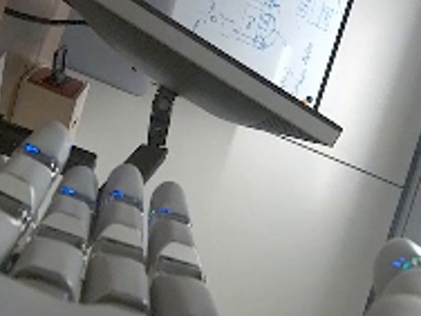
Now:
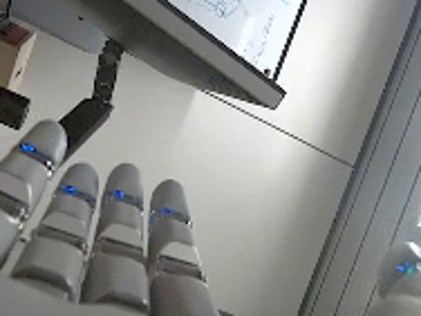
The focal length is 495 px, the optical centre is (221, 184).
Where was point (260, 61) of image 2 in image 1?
[301, 89]
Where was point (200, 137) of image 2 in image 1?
[244, 167]
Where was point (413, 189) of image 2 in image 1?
out of view
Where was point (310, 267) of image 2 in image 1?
[364, 293]
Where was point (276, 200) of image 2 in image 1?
[325, 226]
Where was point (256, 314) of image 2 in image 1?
out of view
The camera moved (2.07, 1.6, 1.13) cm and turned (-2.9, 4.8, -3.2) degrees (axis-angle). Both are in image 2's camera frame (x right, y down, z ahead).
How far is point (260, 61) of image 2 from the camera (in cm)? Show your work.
In image 1: (301, 89)
Lens distortion: small, but non-square pixels can throw off triangulation
Depth ≈ 206.6 cm
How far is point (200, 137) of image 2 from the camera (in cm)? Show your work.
In image 1: (244, 167)
Lens distortion: small
Without the rotation = (244, 167) rotated by (2.9, -4.8, 3.2) degrees = (204, 142)
Disparity in y = 142 − 137 = 5 px, too small to triangulate
Depth ≈ 229.9 cm
